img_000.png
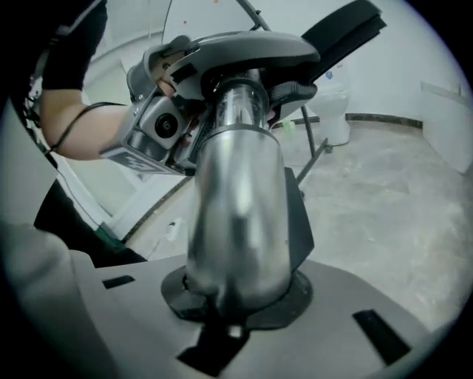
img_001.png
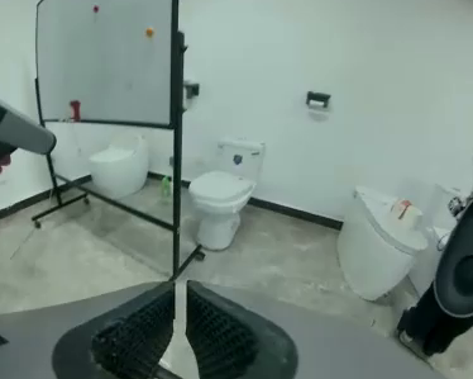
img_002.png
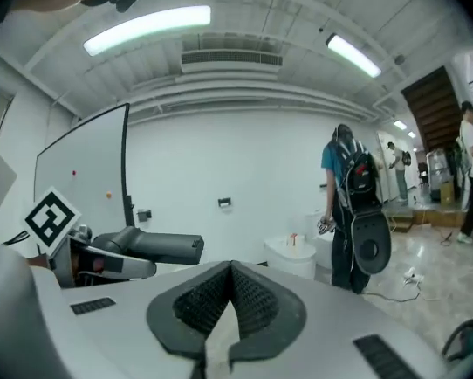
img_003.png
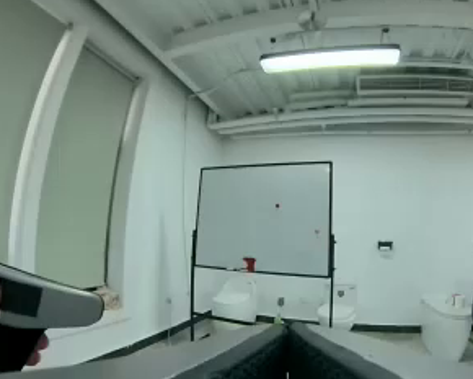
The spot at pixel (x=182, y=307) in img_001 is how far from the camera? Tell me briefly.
0.87 m.
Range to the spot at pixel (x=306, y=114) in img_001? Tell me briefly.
Approximately 1.59 m.
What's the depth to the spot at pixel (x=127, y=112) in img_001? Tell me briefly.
Looks like 0.66 m.
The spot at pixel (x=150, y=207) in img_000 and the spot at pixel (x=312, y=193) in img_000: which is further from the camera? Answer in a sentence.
The spot at pixel (x=150, y=207) in img_000, it's more distant.
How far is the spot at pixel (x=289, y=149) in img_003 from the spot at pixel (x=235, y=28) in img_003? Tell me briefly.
1.79 m or so.
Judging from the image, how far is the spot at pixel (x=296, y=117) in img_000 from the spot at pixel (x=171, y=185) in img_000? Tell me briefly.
About 2.23 m, straight-line.
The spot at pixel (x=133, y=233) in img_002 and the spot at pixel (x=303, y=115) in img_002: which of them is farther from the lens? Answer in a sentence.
I'd go with the spot at pixel (x=303, y=115) in img_002.
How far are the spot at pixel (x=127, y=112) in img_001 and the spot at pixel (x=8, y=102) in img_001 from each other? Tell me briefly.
About 1.51 m, straight-line.
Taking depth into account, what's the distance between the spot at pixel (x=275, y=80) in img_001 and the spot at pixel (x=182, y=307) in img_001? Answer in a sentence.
It comes to 1.76 m.
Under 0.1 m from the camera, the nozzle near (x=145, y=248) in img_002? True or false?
False.
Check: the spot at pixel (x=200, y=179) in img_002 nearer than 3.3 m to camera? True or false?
True.
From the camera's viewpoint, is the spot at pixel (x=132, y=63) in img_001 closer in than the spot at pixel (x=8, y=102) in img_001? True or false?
True.
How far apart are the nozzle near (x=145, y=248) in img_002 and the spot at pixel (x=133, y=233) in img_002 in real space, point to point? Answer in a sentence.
The distance is about 0.04 m.
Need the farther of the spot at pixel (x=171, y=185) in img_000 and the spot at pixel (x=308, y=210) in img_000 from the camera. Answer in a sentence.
It's the spot at pixel (x=171, y=185) in img_000.
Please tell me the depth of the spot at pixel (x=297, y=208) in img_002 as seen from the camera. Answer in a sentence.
The camera is 1.99 m from the spot at pixel (x=297, y=208) in img_002.
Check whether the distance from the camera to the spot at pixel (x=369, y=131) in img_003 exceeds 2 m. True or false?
True.
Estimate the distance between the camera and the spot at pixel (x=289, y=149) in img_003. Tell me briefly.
About 3.34 m from the camera.
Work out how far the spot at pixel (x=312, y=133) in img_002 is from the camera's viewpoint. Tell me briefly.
Roughly 2.22 m.
